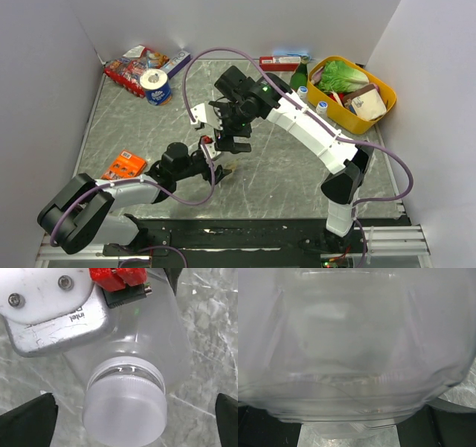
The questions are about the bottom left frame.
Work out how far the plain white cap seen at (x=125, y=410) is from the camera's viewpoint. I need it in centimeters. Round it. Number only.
12
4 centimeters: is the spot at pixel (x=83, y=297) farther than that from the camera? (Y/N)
Y
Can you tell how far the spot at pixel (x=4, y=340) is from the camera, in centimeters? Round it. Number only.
37
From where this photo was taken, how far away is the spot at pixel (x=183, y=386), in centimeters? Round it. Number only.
41
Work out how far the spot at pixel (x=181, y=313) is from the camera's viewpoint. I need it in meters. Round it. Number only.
0.37
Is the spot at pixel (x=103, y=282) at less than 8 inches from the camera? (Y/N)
Y
